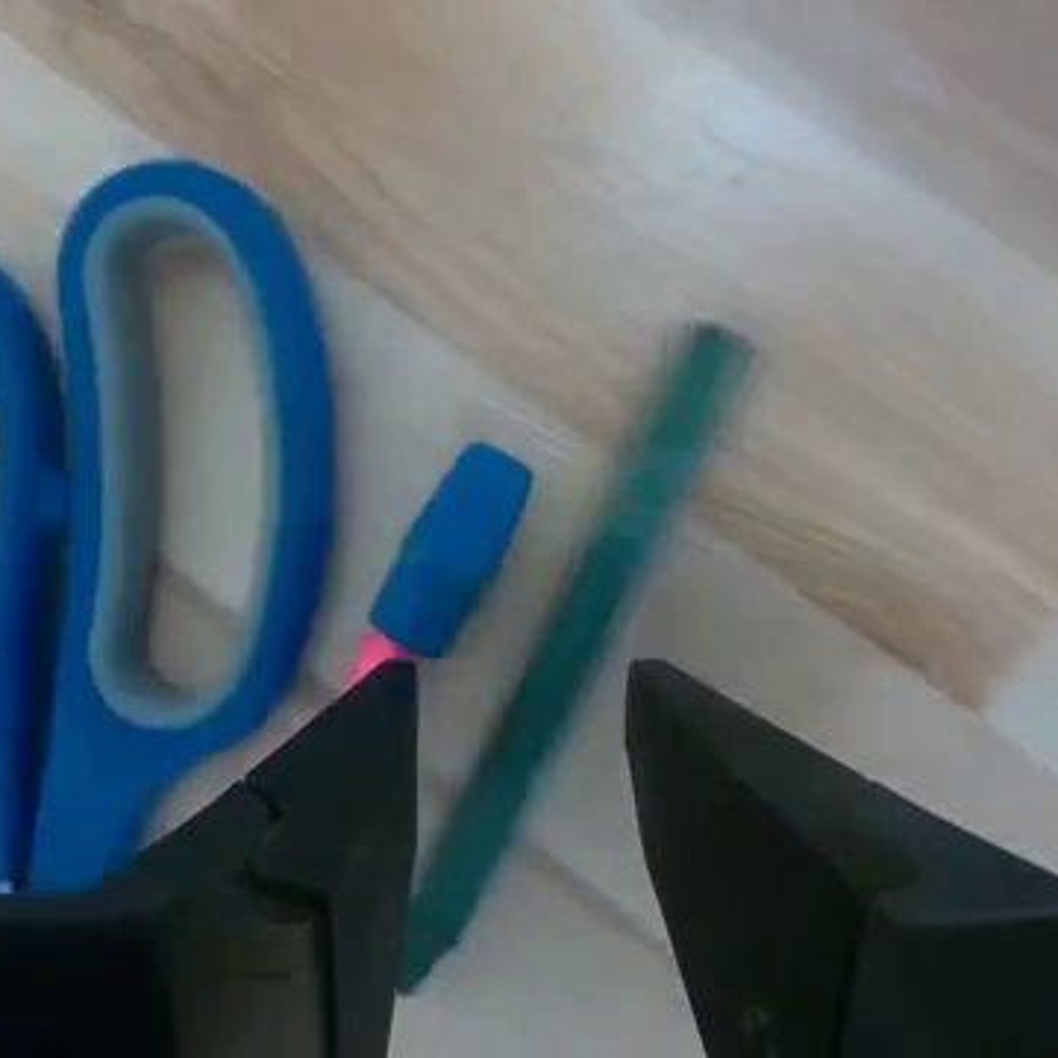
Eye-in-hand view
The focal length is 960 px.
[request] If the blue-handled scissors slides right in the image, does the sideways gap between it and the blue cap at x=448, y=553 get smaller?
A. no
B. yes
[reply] B
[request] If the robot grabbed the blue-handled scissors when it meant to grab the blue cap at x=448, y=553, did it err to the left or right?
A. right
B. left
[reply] B
